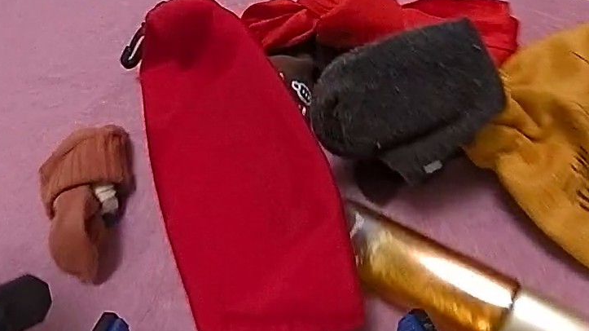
To keep the dark grey sock @ (x=406, y=98) in the shot while discarding one half, right or left, which half goes?
a: right b: left
Answer: b: left
Pushing the rolled brown sock @ (x=89, y=200) leftward: does that bring it nearer the image centre?
a: yes b: no
Answer: b: no
Sweeping across the picture rightward, which of the amber bottle @ (x=459, y=297) or the rolled brown sock @ (x=89, y=200) gets touched last?
a: the rolled brown sock b: the amber bottle
Answer: b: the amber bottle
Going left to right through the image, is the amber bottle @ (x=459, y=297) the first of the amber bottle @ (x=459, y=297) and the long red pouch you would count?
a: no b: yes
Answer: a: no
To drag a selection box from the center of the amber bottle @ (x=459, y=297) to the center of the long red pouch in top-origin pixel coordinates, would the y displacement be positive or negative?
a: positive b: negative
Answer: b: negative
